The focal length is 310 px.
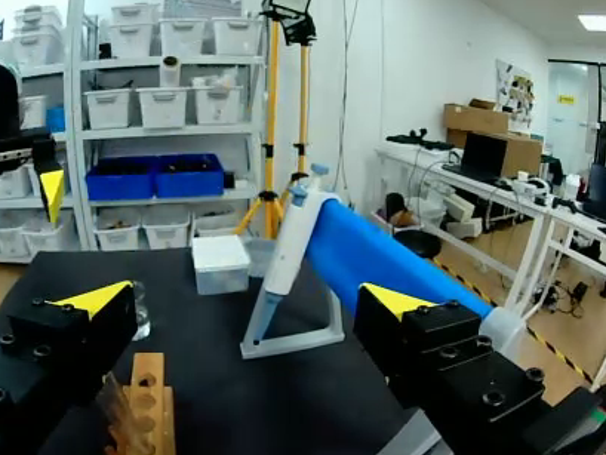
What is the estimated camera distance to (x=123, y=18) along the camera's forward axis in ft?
4.29

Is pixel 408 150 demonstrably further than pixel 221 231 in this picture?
Yes

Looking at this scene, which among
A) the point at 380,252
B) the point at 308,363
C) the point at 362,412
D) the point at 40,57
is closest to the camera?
the point at 380,252

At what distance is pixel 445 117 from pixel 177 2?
2743 millimetres

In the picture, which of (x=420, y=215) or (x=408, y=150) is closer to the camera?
(x=408, y=150)

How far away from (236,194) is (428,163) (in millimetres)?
1316

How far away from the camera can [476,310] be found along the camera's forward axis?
151mm

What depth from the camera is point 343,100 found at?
2.48 metres

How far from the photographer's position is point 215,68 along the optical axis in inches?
72.40

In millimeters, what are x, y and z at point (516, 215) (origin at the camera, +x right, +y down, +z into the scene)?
(2463, -20, 2977)

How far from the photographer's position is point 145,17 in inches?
53.67

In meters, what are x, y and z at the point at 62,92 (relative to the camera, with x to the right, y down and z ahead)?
(-1.658, -0.900, 1.552)

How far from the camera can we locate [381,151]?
7.856ft

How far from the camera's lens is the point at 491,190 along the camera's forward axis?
1531 millimetres

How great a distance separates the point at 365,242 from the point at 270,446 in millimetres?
269

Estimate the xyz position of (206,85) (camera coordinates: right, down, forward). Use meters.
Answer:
(-0.527, -0.794, 1.561)

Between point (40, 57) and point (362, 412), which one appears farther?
point (40, 57)

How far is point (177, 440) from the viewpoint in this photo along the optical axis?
29.1 cm

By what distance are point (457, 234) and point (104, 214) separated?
296.2 cm

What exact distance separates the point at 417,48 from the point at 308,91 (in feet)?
4.37

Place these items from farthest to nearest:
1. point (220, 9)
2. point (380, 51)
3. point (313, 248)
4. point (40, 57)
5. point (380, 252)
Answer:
point (380, 51) > point (220, 9) > point (40, 57) > point (313, 248) > point (380, 252)

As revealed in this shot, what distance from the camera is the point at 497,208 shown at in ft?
9.12

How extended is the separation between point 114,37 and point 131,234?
4.089 ft
